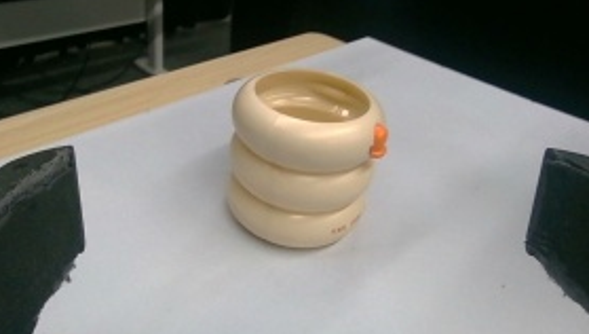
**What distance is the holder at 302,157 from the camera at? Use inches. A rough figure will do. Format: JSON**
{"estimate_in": 11}

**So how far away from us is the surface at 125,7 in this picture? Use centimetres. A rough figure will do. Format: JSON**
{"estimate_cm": 175}

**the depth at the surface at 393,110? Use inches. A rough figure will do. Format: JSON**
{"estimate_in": 21}

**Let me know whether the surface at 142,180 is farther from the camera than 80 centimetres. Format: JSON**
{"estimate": false}

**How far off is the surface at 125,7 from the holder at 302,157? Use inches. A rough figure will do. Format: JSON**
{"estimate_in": 69}

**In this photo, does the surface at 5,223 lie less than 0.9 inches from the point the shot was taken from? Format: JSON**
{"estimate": false}

